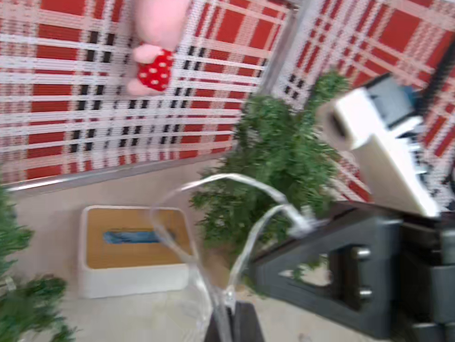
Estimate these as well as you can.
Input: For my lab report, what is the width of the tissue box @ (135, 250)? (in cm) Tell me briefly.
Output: Roughly 14.2 centimetres.
